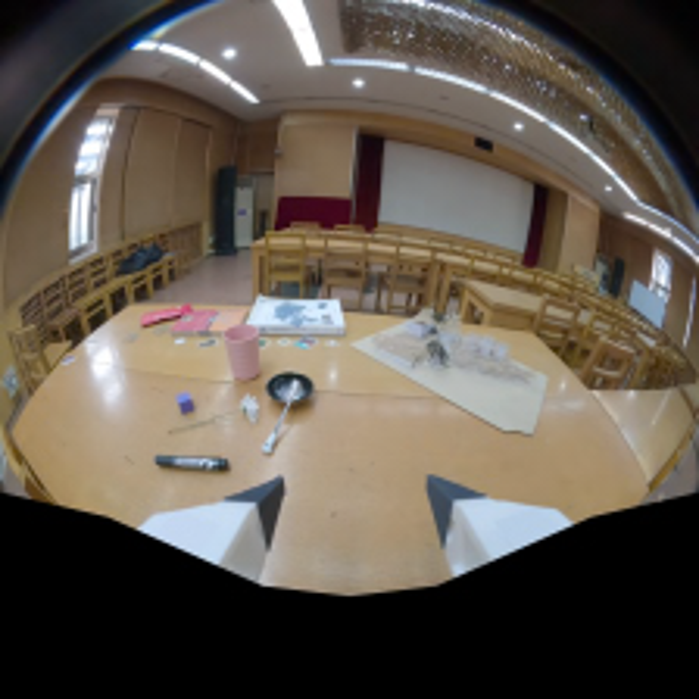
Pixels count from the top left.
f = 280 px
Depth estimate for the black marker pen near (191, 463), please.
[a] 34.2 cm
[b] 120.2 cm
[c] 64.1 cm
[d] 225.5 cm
a

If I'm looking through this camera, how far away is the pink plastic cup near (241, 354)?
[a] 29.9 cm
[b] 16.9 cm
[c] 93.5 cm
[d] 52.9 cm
d

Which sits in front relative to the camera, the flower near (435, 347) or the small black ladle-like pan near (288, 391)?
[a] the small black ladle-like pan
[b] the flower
a

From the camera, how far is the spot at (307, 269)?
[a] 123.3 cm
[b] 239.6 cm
b

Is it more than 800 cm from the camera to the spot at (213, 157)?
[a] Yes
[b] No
b

